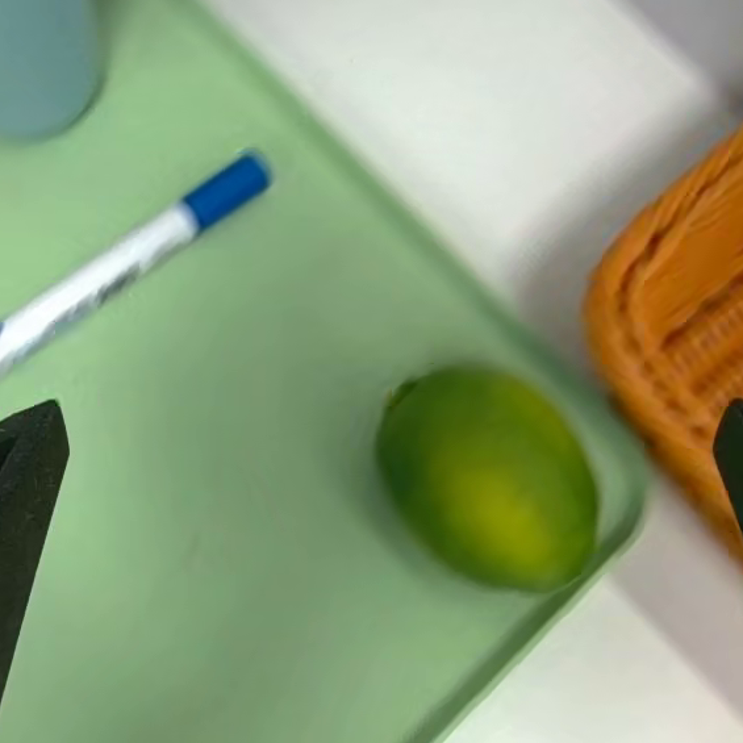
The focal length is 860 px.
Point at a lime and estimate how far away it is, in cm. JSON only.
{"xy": [485, 474], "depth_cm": 26.4}
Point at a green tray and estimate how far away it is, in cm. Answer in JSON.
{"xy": [258, 654], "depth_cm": 30.2}
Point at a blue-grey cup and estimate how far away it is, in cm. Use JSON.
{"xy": [7, 36], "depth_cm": 28.0}
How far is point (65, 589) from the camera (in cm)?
30.0
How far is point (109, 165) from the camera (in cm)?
34.3
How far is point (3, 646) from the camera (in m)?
0.10
